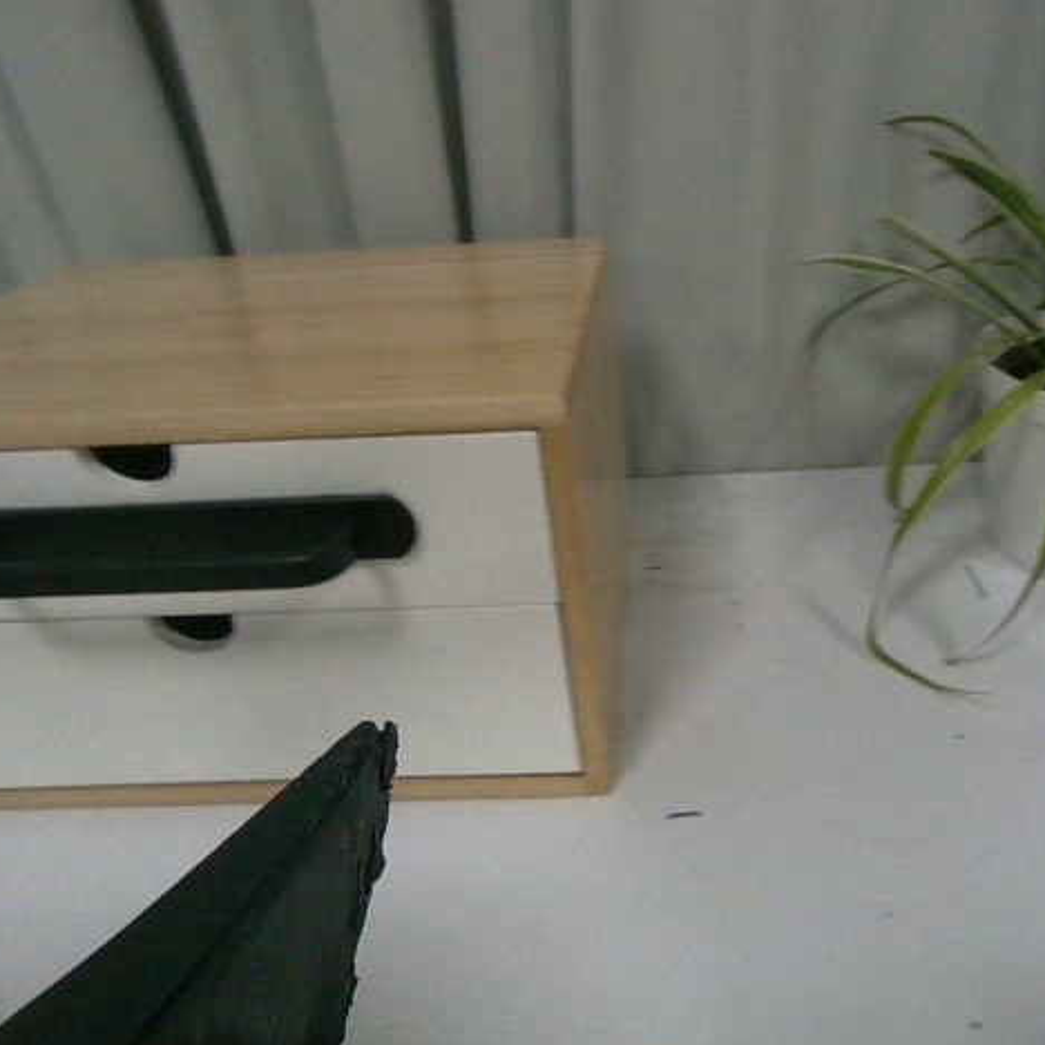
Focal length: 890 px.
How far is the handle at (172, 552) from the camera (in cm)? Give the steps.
True size ≈ 3.6 cm
Endpoints: (171, 504), (174, 593)
Size in the image = sqrt((174 - 171)^2 + (593 - 504)^2) = 89 px
Depth = focal length * true size / size in the image = 890 * 3.6 / 89 = 36.0 cm
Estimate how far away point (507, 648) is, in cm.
38.7
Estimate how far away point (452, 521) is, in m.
0.35
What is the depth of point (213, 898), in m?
0.07
